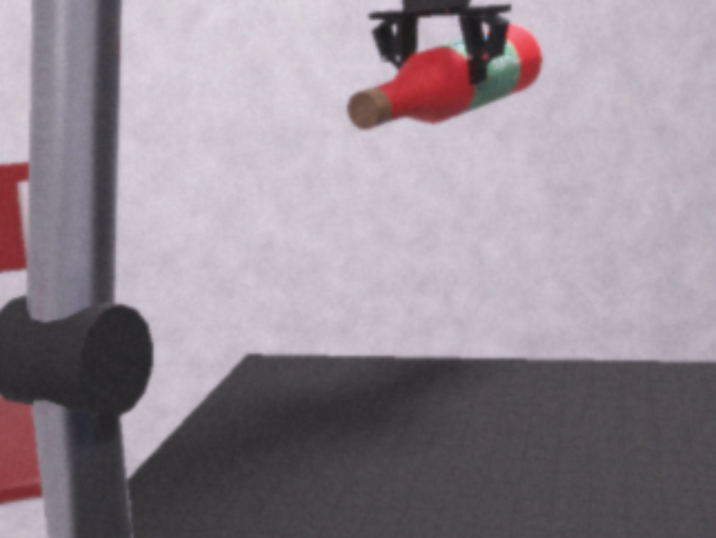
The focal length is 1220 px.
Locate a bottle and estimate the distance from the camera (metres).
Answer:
(448, 83), 0.990 metres

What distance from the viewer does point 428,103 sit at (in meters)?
0.983

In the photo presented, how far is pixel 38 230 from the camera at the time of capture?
0.617 metres

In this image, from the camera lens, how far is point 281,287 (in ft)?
9.483

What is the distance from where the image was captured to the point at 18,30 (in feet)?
8.406

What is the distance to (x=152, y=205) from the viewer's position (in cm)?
273.7

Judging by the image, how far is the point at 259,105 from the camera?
9.145ft

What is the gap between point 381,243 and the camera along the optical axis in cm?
296.7
